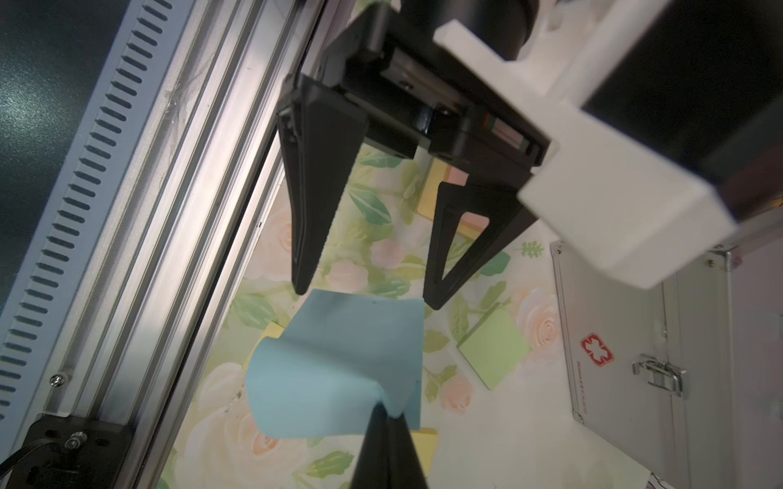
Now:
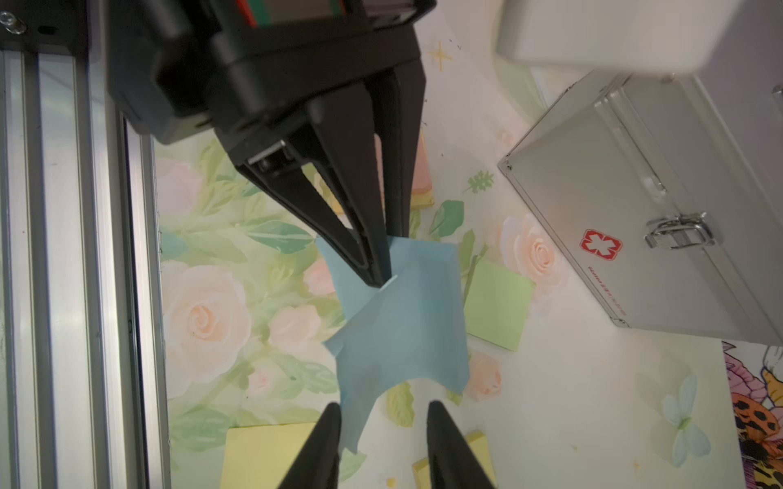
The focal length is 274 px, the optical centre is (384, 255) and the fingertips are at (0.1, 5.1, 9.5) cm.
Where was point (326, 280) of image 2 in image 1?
[384, 257]
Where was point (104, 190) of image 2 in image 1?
[269, 104]
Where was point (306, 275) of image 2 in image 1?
[373, 245]
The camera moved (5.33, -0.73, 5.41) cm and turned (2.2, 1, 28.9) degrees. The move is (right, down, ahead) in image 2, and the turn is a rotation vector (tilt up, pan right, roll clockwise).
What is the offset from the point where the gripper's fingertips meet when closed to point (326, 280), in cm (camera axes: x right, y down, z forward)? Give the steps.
In image 1: (384, 257)
Lens distortion: small
Without the rotation = (384, 257) rotated by (-2.2, -1, -28.9) degrees = (383, 268)
Disparity in x = 383 - 326 = 57 px
Pixels from centre = 383 - 384 = -1 px
Depth = (focal length * move right - pixels from centre * move ahead) / disparity = (274 * 5.33 - (-1) * 5.41) / 57 = (1460.42 - (-5.41)) / 57 = 1465.83 / 57 = 25.7 cm
Right of the camera = (x - centre x) * depth / focal length = (326 - 384) * 25.7 / 274 = -5.4 cm
Down from the camera = (y - centre y) * depth / focal length = (280 - 255) * 25.7 / 274 = 2.3 cm
From the fingertips = (right, down, depth) - fingertips = (-5.4, 2.3, 25.7) - (0.1, 5.1, 9.5) = (-5.5, -2.8, 16.2) cm
Between the fingers? no
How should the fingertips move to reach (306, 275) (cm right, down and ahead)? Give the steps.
In image 1: (373, 245)
Lens distortion: small
Without the rotation = (373, 245) rotated by (-2.2, -1, -28.9) degrees = (368, 263)
Disparity in x = 368 - 306 = 62 px
Pixels from centre = 368 - 384 = -16 px
Depth = (focal length * move right - pixels from centre * move ahead) / disparity = (274 * 5.33 - (-16) * 5.41) / 62 = (1460.42 - (-86.56)) / 62 = 1546.98 / 62 = 25.0 cm
Right of the camera = (x - centre x) * depth / focal length = (306 - 384) * 25.0 / 274 = -7.1 cm
Down from the camera = (y - centre y) * depth / focal length = (275 - 255) * 25.0 / 274 = 1.8 cm
From the fingertips = (right, down, depth) - fingertips = (-7.1, 1.8, 25.0) - (0.1, 5.1, 9.5) = (-7.2, -3.3, 15.5) cm
Between the fingers? no
